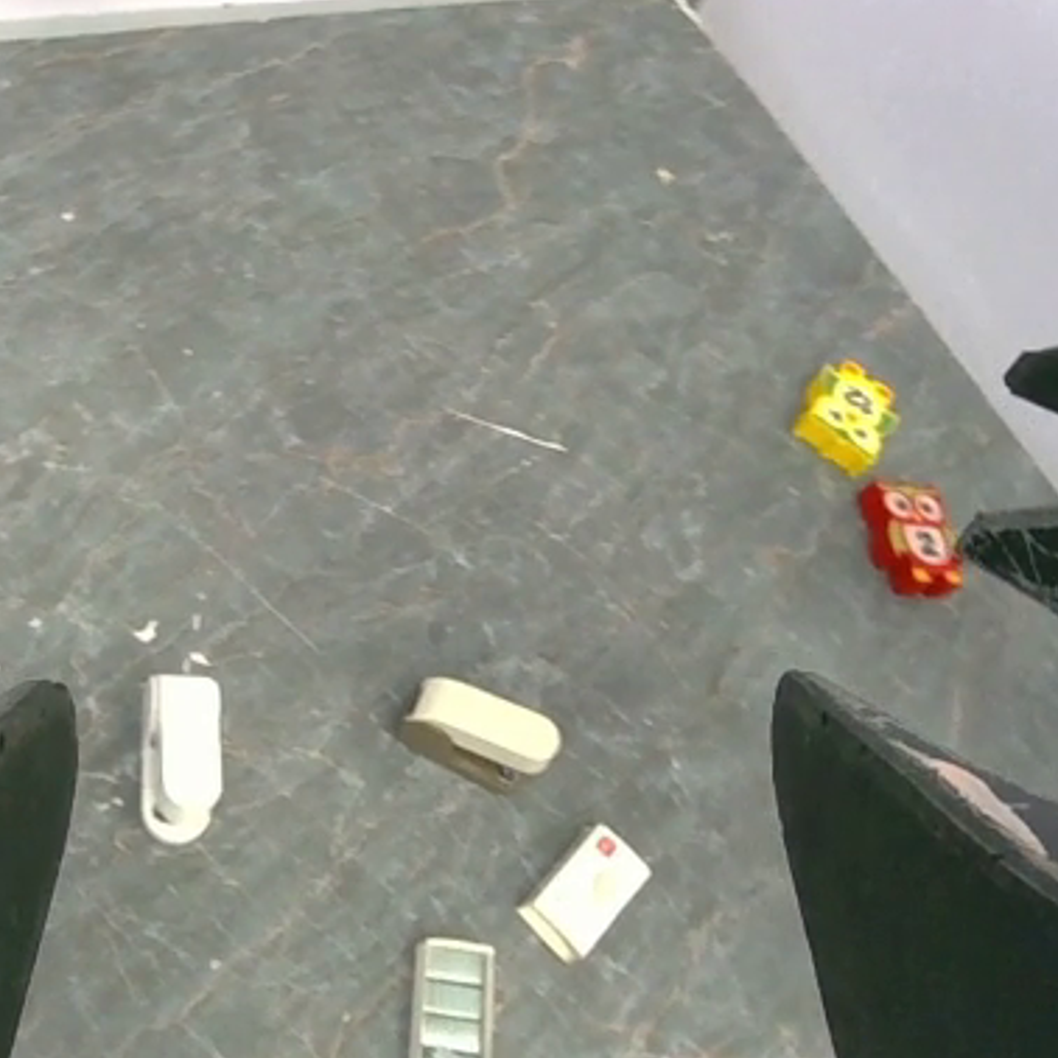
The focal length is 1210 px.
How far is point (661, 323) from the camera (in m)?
0.738
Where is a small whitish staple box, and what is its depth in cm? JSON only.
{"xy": [600, 877], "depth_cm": 52.8}
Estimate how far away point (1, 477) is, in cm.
53.4
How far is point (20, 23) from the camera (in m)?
0.666
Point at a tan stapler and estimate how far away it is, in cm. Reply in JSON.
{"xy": [485, 737], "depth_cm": 51.9}
